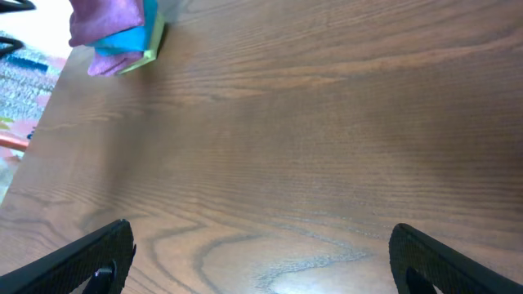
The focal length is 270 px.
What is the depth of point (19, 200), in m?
0.686
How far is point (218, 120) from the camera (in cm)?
38.5
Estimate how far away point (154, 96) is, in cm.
50.2
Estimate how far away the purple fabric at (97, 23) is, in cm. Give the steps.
Real span ≈ 14.6 cm
Endpoints: (70, 23), (144, 23)
Span in the image = 144 − 70 = 74 px
Depth = focal length × real span / span in the image = 270 × 14.6 / 74 = 53.3 cm
